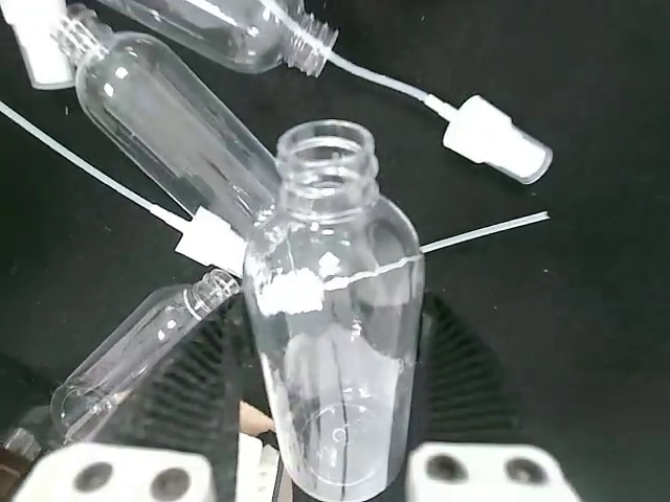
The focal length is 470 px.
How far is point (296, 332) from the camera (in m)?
0.113
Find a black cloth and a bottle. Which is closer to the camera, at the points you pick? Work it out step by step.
Black cloth: pixel (566, 295), depth ≈ 24.3 cm
Bottle: pixel (333, 281), depth ≈ 10.8 cm
Compare the depths: 10.8 < 24.3
Answer: bottle
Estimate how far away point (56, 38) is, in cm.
18.6
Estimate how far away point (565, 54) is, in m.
0.202
